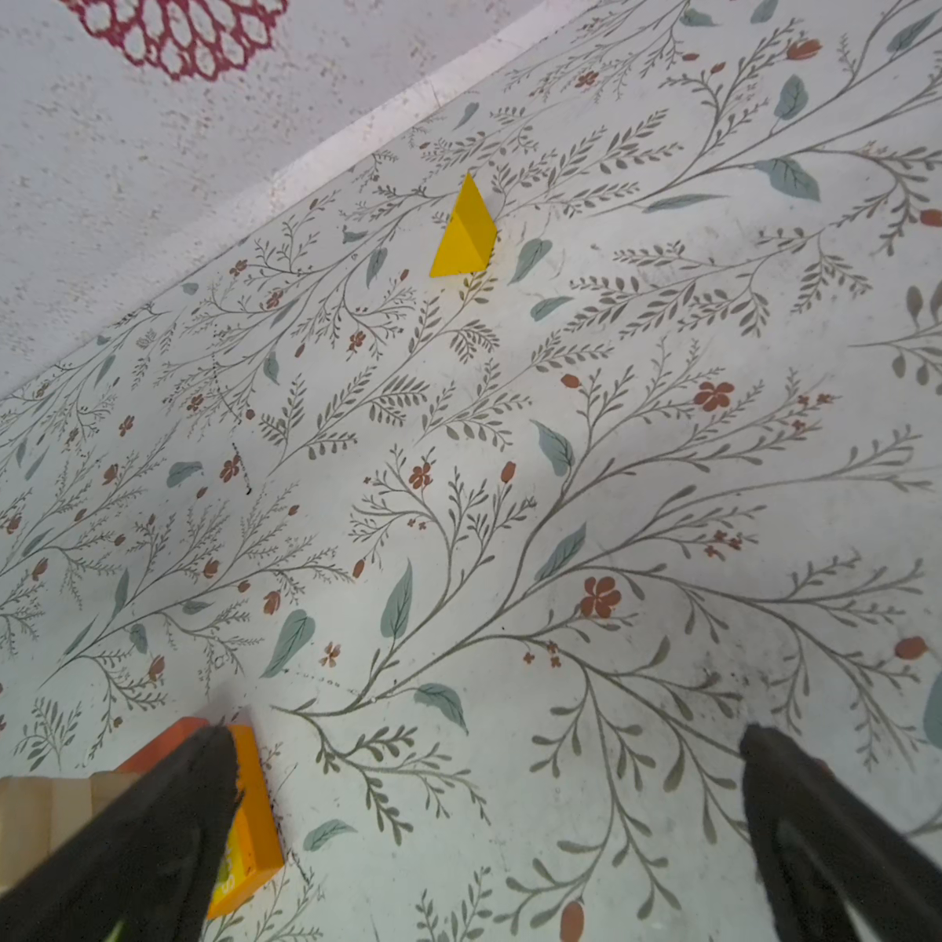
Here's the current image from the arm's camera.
If a sideways scanning beam hits the yellow triangular block seen at (x=466, y=246) after the yellow painted wood block seen at (x=252, y=855), is it travelling toward the right or left? right
To make the yellow triangular block seen at (x=466, y=246) as far from the camera as the yellow painted wood block seen at (x=252, y=855), which way would the yellow triangular block seen at (x=466, y=246) need to move, away from the camera or toward the camera? toward the camera
If tape were laid horizontally from the left edge of the picture, which would it reach using less tape, the yellow triangular block seen at (x=466, y=246) or the yellow painted wood block seen at (x=252, y=855)? the yellow painted wood block
Sorting objects by depth in ascending order, with depth measured from the camera, which comes last, the yellow triangular block seen at (x=466, y=246) or the yellow painted wood block seen at (x=252, y=855)? the yellow triangular block
Which is nearer to bumping into the top border of the picture: the yellow triangular block seen at (x=466, y=246) or the yellow painted wood block seen at (x=252, y=855)? the yellow triangular block
